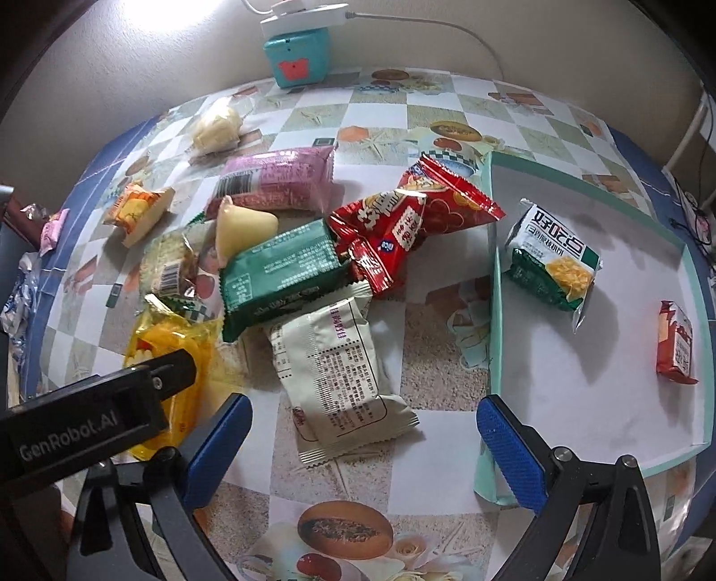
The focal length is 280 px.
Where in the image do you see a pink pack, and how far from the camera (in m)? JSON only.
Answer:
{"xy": [278, 178], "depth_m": 0.164}

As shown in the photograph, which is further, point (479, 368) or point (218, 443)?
point (479, 368)

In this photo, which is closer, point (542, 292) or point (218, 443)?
point (218, 443)

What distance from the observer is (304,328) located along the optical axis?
0.140 meters

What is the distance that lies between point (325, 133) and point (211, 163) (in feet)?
0.411

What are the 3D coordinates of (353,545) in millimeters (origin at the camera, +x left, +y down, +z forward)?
(5, 130, 114)

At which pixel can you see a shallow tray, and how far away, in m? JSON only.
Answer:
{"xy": [494, 313], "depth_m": 0.135}

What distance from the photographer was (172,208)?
8.31 inches

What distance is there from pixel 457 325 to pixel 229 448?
0.439ft

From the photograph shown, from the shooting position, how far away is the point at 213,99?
1.001ft

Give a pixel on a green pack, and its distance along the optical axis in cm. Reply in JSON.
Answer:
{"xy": [281, 272], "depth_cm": 14.4}

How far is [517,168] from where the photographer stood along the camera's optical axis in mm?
173

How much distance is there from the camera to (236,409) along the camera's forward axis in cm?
9.4

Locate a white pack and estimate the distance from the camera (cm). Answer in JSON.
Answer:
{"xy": [339, 362], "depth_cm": 13.4}

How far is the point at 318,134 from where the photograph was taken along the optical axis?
0.228m

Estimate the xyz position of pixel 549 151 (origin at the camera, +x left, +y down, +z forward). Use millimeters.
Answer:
(-207, -181, 213)

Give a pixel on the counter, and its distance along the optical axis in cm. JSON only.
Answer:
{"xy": [339, 116], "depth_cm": 23.9}

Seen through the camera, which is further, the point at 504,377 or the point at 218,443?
the point at 504,377

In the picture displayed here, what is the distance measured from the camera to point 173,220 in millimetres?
205

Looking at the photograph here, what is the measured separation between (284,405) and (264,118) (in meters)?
0.316

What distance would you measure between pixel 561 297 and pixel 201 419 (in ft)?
0.769

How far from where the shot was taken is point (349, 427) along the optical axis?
0.130 m
